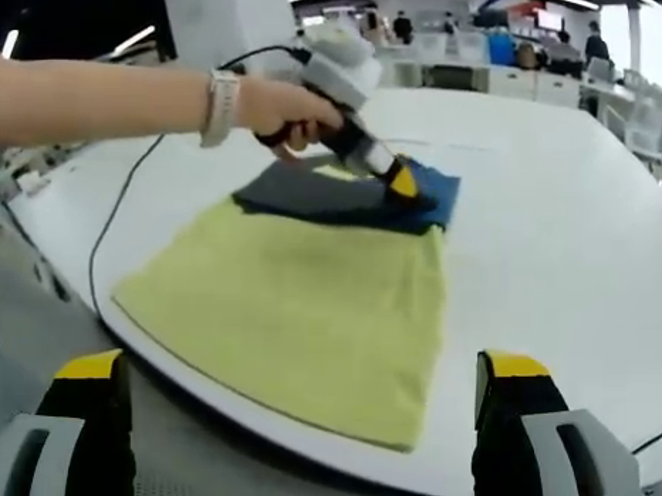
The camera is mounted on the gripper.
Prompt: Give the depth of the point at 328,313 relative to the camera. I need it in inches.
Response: The camera is 10.7in from the point at 328,313.

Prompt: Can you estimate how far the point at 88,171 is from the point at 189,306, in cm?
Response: The distance is about 100.3cm.

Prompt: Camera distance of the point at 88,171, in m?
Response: Roughly 0.844m.

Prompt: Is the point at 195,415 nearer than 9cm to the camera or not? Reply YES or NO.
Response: NO

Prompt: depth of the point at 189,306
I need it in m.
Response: Roughly 0.293m from the viewpoint.

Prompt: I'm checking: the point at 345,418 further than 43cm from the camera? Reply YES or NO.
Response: NO

